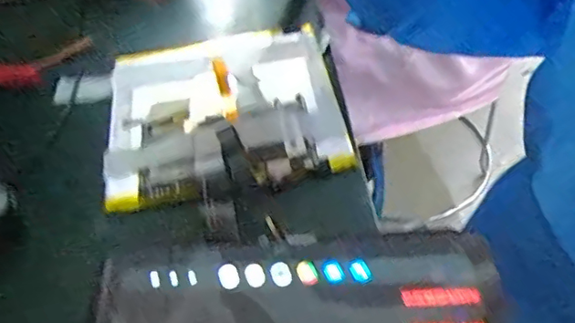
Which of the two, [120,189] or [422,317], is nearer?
[422,317]

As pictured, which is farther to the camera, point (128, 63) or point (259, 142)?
point (128, 63)

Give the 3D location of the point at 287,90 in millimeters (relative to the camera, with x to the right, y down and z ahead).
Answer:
(0, -41, 323)

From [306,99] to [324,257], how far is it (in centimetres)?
12.1

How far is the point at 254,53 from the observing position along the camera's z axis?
35.0cm

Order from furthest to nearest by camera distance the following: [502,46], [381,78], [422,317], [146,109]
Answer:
[381,78], [502,46], [146,109], [422,317]

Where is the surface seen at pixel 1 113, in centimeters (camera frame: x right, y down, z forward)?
(-17.7, -3.0, 34.6)

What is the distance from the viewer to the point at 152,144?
30.1cm

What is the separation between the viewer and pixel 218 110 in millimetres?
321

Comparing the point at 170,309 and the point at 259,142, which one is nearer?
the point at 170,309

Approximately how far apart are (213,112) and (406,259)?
151mm

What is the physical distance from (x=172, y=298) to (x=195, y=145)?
0.104m

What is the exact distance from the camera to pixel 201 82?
336 mm

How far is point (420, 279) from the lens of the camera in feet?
0.694

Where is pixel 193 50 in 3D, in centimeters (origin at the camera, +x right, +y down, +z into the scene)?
(-6.0, -7.1, 35.7)

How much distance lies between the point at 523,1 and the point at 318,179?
0.631 ft

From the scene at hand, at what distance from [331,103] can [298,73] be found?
32 mm

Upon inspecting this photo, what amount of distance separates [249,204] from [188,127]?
0.066 metres

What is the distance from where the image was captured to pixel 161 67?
34.8 centimetres

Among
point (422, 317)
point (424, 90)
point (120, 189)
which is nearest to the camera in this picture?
point (422, 317)

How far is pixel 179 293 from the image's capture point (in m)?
0.211

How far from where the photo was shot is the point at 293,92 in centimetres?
32.3

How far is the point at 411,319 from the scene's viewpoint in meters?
0.199
